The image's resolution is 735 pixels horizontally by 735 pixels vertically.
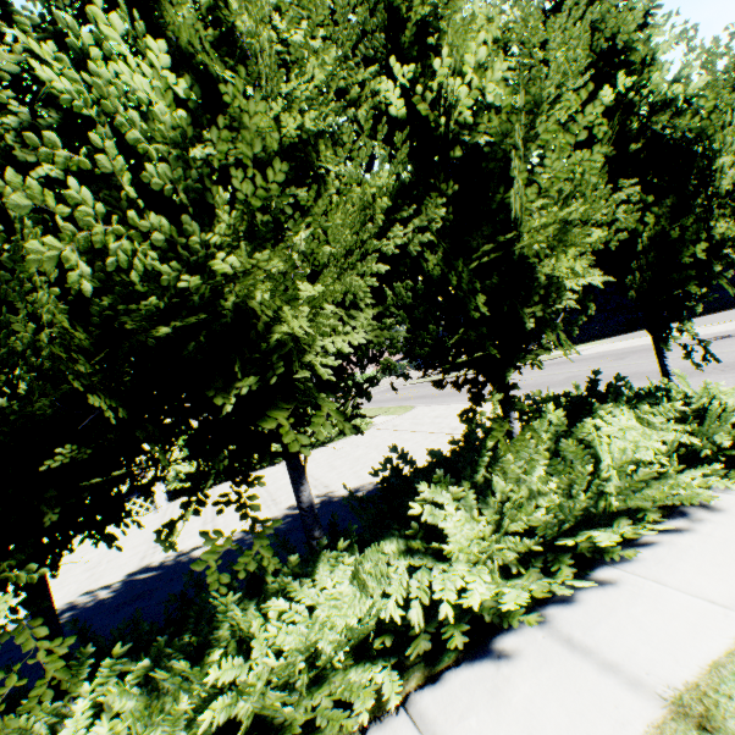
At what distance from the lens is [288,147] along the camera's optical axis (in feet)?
10.1

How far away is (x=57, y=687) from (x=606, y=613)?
4.07m

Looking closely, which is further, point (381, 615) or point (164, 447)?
point (381, 615)

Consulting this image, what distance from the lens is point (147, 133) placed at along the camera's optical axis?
2.68 meters

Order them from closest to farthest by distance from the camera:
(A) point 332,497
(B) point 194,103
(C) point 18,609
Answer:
1. (B) point 194,103
2. (C) point 18,609
3. (A) point 332,497

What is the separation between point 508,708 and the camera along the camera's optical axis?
101 inches

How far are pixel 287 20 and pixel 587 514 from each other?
4.59m

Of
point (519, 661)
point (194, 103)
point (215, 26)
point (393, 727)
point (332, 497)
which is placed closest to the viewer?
point (194, 103)

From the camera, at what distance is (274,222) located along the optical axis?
9.93ft

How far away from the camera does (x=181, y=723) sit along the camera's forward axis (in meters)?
2.42

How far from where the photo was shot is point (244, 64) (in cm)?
364

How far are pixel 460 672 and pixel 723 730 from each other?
4.96ft

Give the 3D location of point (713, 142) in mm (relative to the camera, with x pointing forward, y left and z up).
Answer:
(4389, -3950, 2573)

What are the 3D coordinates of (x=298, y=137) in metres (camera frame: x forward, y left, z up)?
(3.11, 0.55, 1.85)

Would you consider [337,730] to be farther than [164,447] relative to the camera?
Yes

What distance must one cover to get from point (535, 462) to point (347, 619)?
2259 mm

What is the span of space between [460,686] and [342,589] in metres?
1.08

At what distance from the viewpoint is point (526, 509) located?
356 centimetres

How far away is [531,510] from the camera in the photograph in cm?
369

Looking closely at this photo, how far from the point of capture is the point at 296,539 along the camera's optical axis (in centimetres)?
689

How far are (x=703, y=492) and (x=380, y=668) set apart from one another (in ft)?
11.9

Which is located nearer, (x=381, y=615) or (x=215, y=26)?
(x=381, y=615)

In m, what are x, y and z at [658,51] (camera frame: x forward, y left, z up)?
(5.20, -3.95, 4.28)
